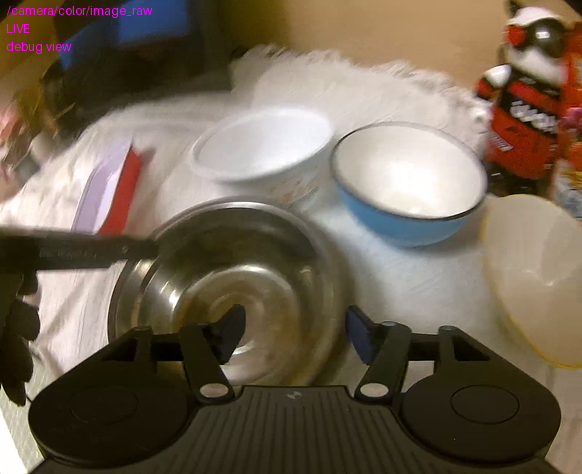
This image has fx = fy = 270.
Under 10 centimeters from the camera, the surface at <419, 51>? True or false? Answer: false
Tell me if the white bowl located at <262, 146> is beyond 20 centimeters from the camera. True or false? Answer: true
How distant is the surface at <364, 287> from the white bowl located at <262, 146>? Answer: Roughly 21.7 centimeters in a straight line.
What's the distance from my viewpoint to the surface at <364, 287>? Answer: 24.8 centimeters from the camera.
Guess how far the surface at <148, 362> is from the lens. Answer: Around 6.3 centimeters.
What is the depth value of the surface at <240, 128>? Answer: The camera is 32.1 centimeters from the surface at <240, 128>.
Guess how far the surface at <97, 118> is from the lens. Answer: I'd say 60.0 centimeters.
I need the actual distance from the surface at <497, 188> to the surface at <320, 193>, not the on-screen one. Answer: Looks like 23.8 centimeters.
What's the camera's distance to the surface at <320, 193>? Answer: Roughly 32.5 centimeters.
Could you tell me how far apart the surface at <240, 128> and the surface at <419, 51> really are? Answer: 28.5 centimeters
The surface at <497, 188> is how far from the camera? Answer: Looks like 27.4 centimeters.
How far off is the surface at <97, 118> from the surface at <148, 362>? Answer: roughly 87.2 centimeters
